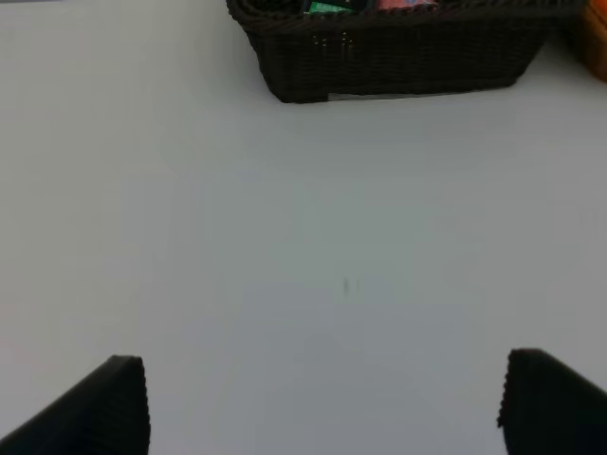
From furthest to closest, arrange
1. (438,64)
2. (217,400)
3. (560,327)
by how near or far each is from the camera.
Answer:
(438,64), (560,327), (217,400)

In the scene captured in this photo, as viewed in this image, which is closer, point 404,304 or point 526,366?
point 526,366

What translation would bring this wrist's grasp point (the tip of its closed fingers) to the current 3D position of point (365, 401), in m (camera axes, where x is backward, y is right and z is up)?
(-0.250, 0.034, -0.080)

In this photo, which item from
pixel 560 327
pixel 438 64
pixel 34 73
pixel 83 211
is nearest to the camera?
pixel 560 327

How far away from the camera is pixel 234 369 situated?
1.261 ft

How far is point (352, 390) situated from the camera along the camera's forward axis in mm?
378

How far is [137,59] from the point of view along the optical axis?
1.858 ft

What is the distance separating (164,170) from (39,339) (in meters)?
0.167

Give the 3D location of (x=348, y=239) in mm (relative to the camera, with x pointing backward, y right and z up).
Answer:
(-448, 31, -6)

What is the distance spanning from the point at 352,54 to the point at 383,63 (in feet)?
0.105

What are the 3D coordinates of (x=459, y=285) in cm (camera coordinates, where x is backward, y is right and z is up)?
(-42.5, 11.1, -4.0)

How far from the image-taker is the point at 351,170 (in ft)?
1.606

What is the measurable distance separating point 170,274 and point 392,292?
16.4 cm

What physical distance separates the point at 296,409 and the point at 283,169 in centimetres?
20.6

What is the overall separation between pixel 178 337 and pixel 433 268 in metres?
0.193

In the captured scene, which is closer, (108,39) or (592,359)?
(592,359)

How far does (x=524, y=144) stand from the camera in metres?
0.511

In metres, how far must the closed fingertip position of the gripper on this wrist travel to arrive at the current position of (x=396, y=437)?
0.262

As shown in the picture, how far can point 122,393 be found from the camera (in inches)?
4.21

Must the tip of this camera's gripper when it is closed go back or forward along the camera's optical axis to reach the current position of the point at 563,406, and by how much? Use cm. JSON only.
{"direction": "back", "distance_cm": 2.6}

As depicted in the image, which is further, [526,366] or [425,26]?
[425,26]

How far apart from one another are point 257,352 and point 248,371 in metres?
0.015

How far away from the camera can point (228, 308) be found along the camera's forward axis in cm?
41.0

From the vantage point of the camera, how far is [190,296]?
0.415 metres

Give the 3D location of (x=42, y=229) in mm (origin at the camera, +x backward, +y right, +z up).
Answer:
(-446, -205, 2)

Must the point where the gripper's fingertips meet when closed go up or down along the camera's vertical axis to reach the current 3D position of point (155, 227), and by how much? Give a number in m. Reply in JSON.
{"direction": "up", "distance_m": 0.034}

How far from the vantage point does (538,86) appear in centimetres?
55.6
